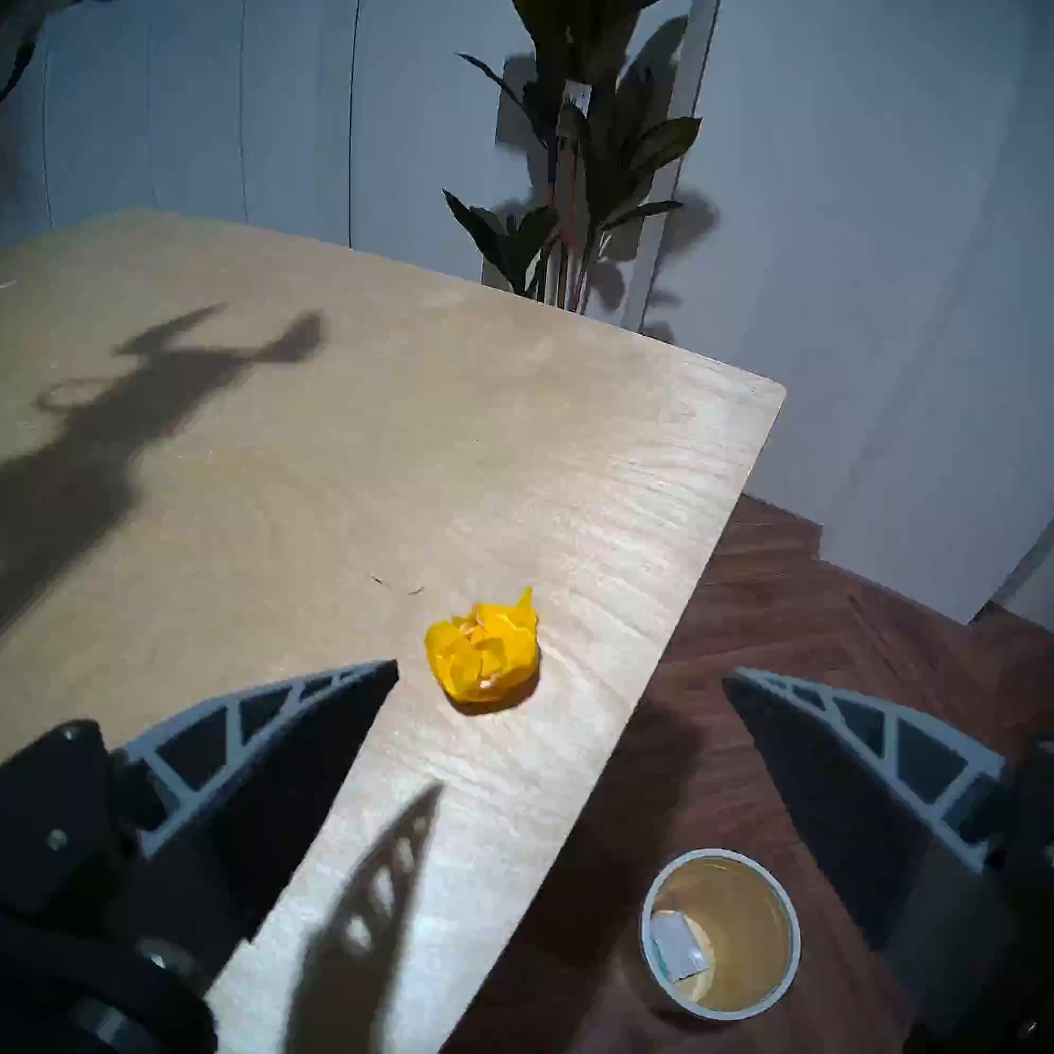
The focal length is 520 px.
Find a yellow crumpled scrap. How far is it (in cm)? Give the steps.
Location: (485, 655)
Endpoints: (433, 674), (537, 640)
Size in pixels = √((537 - 433)² + (674 - 640)²) = 109 px
Real size ≈ 3.7 cm
Distance = focal length · real size / size in pixels = 520 · 3.7 / 109 = 17.7 cm
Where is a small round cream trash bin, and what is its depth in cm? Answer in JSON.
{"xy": [751, 905], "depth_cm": 62.9}
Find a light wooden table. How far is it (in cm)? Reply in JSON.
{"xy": [330, 479], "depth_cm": 26.4}
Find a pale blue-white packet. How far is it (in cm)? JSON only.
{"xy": [678, 952], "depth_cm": 67.9}
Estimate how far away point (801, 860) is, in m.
0.831
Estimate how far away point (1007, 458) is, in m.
1.147
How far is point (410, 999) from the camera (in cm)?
11.0
